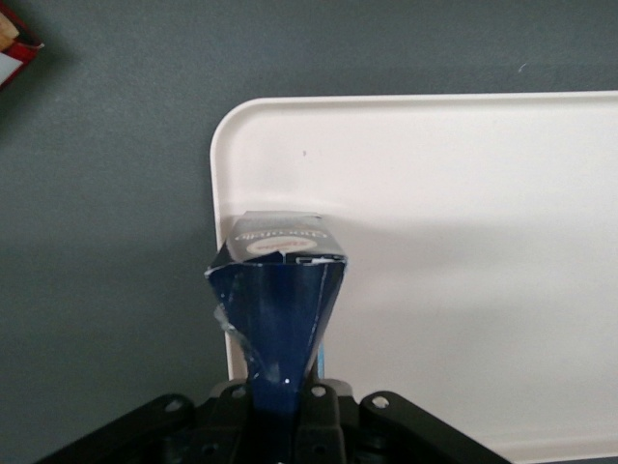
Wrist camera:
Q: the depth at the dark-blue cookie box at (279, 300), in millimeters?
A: 109 millimeters or so.
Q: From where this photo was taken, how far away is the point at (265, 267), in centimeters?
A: The depth is 11.0 centimeters.
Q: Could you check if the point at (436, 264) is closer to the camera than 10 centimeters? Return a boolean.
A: False
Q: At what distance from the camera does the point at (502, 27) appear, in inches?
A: Around 8.6 inches.
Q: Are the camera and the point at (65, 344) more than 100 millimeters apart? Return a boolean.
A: True
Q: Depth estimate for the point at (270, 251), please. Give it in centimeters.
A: Its depth is about 12.1 centimeters.
